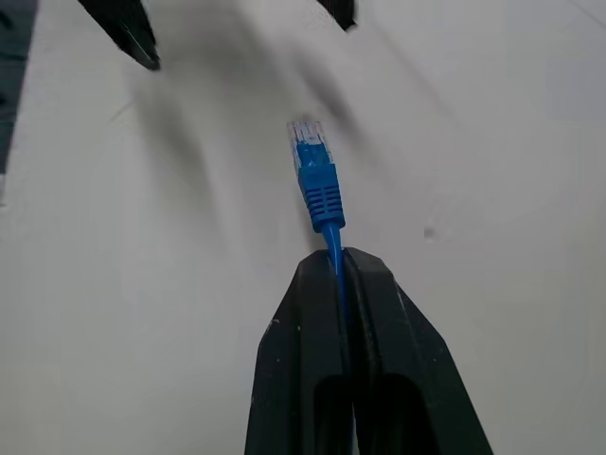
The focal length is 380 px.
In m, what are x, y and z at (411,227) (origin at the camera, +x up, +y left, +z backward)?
(0.000, -0.049, -0.161)

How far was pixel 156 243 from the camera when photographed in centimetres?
14.6

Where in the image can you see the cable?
(321,195)

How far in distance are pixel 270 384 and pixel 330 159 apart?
0.075 m

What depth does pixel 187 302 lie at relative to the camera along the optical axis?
134 millimetres

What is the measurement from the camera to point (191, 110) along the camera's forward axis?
188mm

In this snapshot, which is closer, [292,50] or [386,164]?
[386,164]

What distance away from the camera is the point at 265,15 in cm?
23.5

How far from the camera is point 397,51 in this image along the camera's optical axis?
23.2 centimetres

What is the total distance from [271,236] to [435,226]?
0.235 feet

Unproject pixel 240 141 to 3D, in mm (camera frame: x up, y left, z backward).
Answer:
(41, 28, -179)

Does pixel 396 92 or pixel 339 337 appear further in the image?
pixel 396 92

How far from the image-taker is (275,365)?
63mm

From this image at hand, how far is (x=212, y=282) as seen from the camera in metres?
0.139

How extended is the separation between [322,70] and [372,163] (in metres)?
0.073

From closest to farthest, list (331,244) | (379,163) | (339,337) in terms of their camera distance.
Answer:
(339,337) < (331,244) < (379,163)

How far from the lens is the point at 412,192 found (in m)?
0.172

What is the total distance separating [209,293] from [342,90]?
136mm
